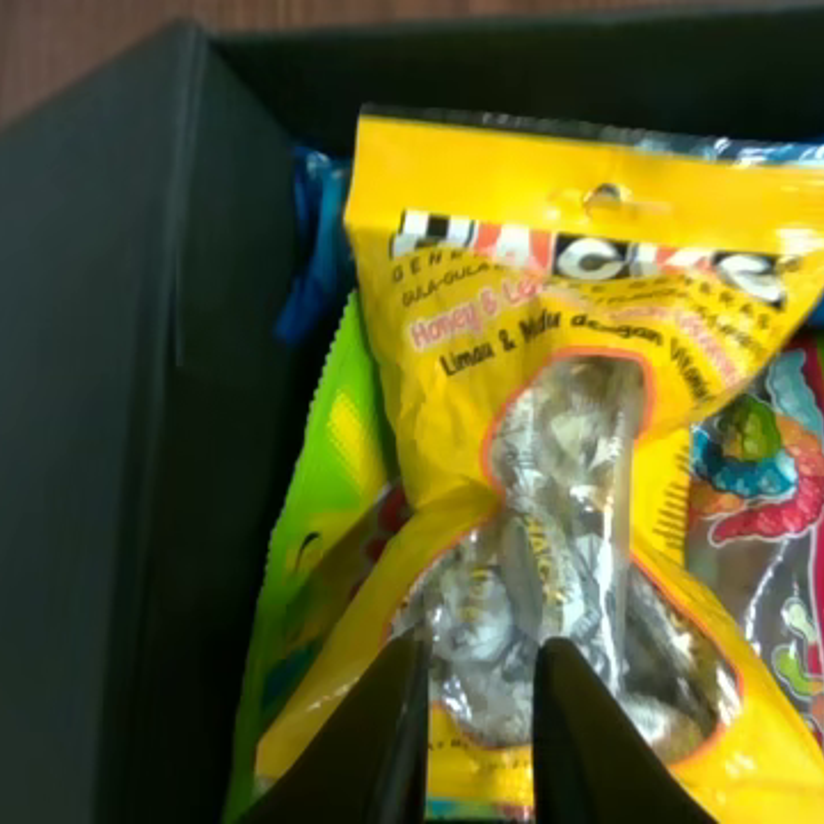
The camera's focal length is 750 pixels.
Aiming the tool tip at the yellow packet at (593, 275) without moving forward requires 2.7 cm right and 2.7 cm up.
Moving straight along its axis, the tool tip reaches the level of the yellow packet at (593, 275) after 9.0 cm.
